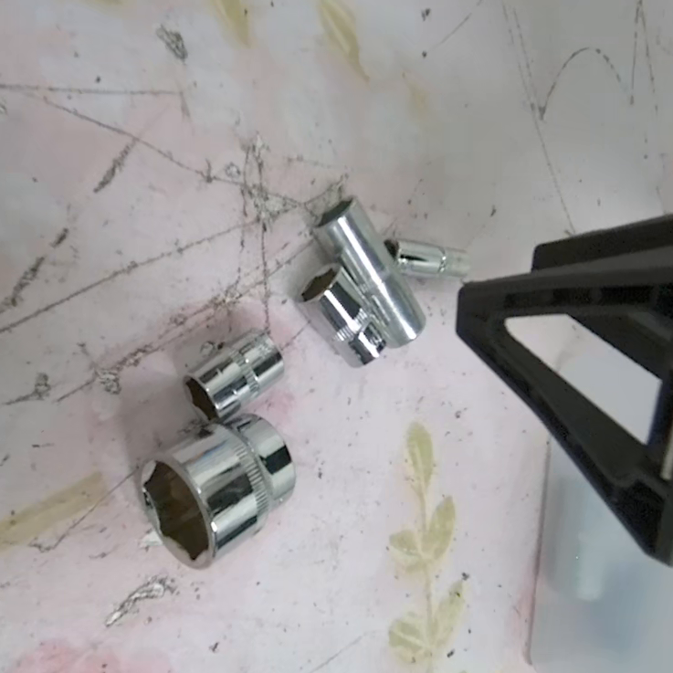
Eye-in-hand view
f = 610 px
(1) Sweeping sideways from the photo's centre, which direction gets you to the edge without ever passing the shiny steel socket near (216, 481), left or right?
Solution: Right.
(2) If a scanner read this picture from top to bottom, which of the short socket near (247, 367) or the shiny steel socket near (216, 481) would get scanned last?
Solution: The shiny steel socket.
